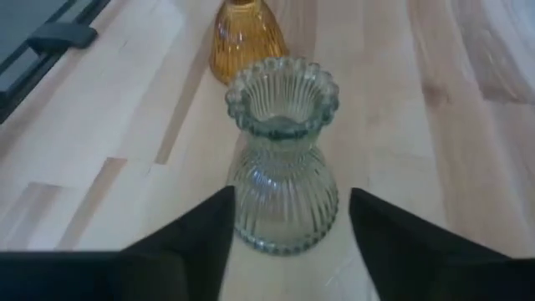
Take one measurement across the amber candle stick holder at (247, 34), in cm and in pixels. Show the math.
True size ≈ 5.4 cm
Edge pixels: (211, 49), (274, 18)
Size in pixels = √((274 - 211)² + (49 - 18)²) = 70 px
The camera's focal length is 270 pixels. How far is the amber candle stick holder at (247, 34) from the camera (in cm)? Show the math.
Depth = focal length × true size / size in pixels = 270 × 5.4 / 70 = 20.8 cm
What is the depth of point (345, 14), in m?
0.263
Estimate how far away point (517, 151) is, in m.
0.174
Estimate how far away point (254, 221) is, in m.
0.137
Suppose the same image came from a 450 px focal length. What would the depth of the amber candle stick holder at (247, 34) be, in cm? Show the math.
Depth = focal length × true size / size in pixels = 450 × 5.4 / 70 = 34.7 cm
